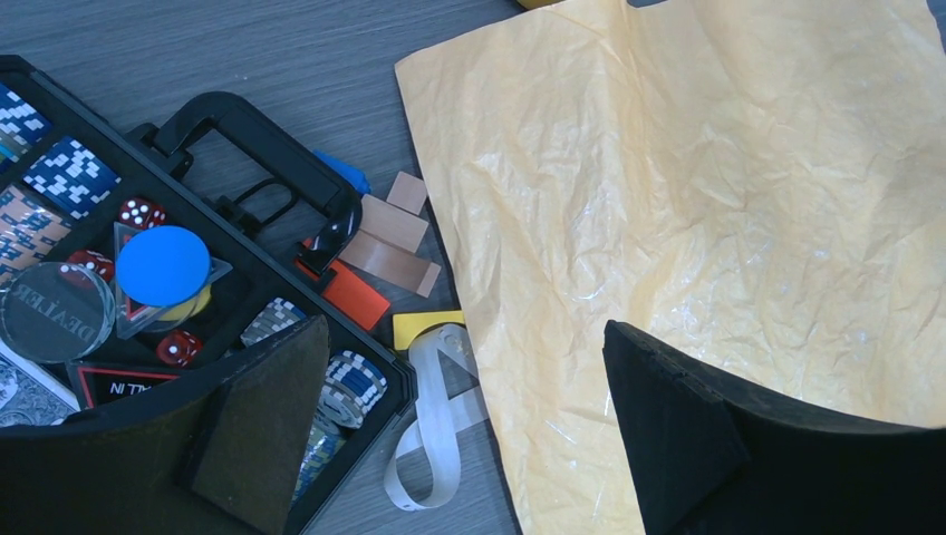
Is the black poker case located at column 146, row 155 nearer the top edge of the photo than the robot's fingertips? Yes
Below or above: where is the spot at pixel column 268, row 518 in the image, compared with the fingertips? Below
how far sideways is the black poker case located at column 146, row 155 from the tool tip Left by 20.0 cm
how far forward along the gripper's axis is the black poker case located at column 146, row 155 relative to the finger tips 16.4 cm
